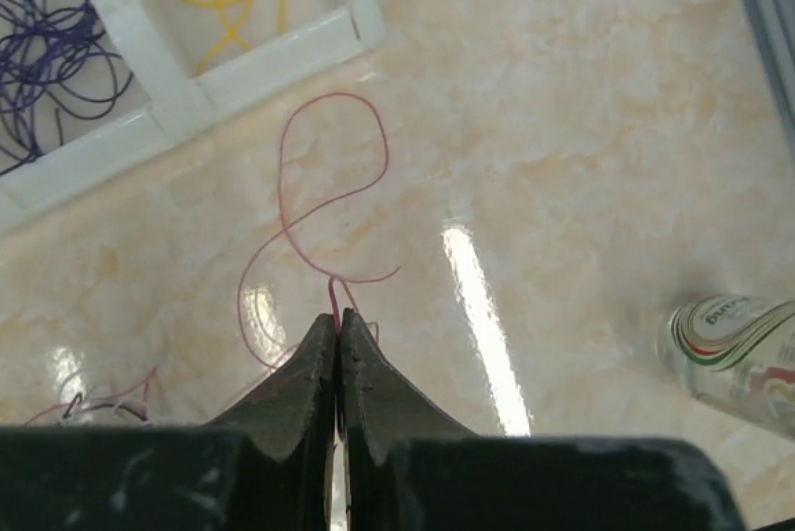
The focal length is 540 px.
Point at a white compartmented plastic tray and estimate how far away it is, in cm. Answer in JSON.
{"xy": [159, 35], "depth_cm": 26.0}
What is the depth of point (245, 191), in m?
0.333
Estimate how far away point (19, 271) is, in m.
0.332
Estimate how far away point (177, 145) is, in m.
0.333
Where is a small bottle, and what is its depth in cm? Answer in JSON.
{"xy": [726, 348], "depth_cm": 26.8}
